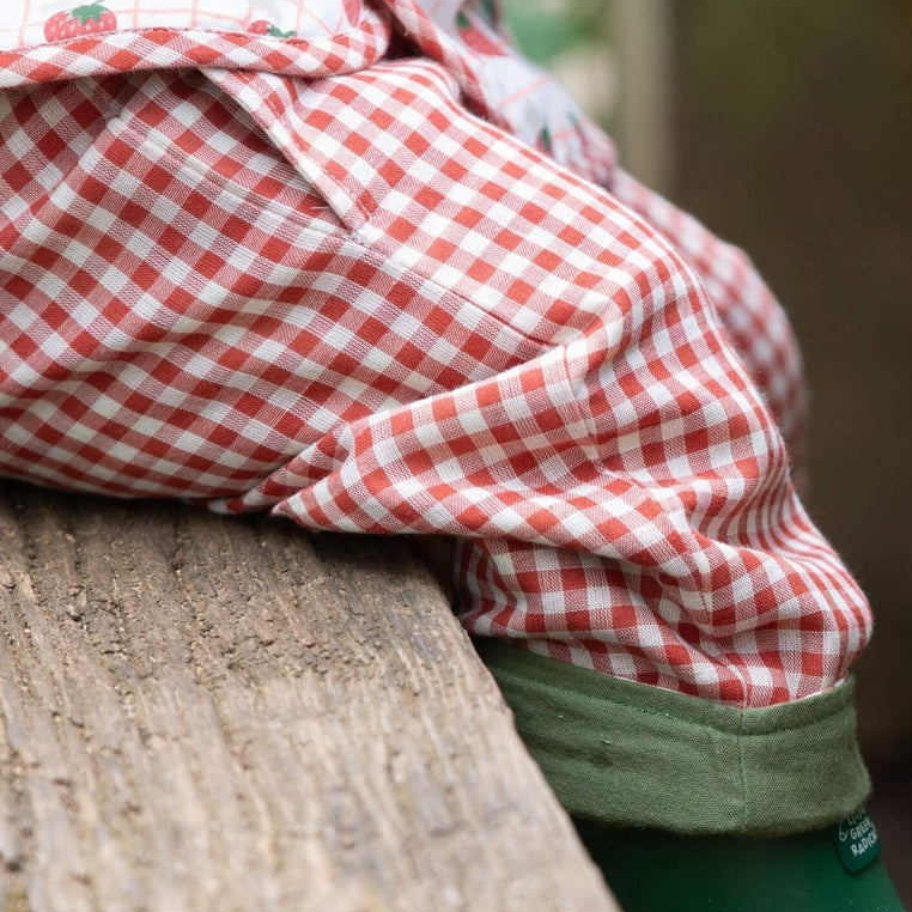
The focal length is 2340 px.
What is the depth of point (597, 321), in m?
0.662
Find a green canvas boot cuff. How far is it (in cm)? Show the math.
Position in the image: (681, 749)
Opposite edges: (503, 694), (868, 788)
Size in the image = sqrt((868 - 503)^2 + (788 - 694)^2) = 377 px
Real size: about 10.8 cm
Distance from the camera = focal length * real size / size in the image = 2340 * 10.8 / 377 = 67.0 cm
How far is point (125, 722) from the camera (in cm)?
60.6
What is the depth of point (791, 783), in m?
0.668
